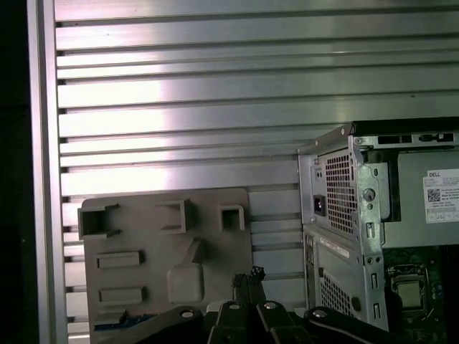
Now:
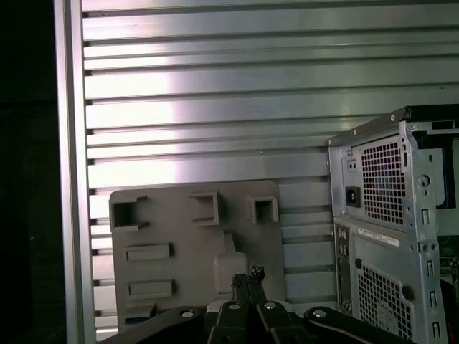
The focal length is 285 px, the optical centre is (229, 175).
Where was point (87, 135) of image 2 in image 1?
[60, 144]
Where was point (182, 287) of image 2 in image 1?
[152, 294]
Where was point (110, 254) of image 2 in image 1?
[83, 261]
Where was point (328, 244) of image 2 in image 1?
[298, 251]
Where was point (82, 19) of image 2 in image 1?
[56, 29]
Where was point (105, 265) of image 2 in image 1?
[77, 272]
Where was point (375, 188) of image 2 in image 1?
[336, 198]
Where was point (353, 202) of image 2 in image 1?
[319, 210]
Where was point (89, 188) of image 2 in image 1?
[62, 195]
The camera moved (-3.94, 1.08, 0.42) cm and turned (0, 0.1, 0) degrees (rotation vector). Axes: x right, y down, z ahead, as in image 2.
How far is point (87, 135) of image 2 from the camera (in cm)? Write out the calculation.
Same point in image 1: (60, 144)
Lens distortion: small
Corrected for the turn = (60, 144) rotated by (0, -0.1, 0) degrees = (59, 144)
Shift in x = 59 - 87 = -28 px
Pixels from centre = 59 - 229 = -170 px
Depth = (focal length × move right - pixels from centre × move ahead) / shift = (285 × (-3.94) - (-170) × 0.42) / (-28) = (-1122.9 - (-71.4)) / (-28) = -1051.5 / (-28) = 37.6 cm
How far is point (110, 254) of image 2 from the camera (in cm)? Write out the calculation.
Same point in image 1: (83, 261)
Lens distortion: small
Corrected for the turn = (83, 261) rotated by (0, -0.1, 0) degrees = (82, 261)
Shift in x = 82 - 110 = -28 px
Pixels from centre = 82 - 229 = -147 px
Depth = (focal length × move right - pixels from centre × move ahead) / shift = (285 × (-3.94) - (-147) × 0.42) / (-28) = (-1122.9 - (-61.74)) / (-28) = -1061.16 / (-28) = 37.9 cm
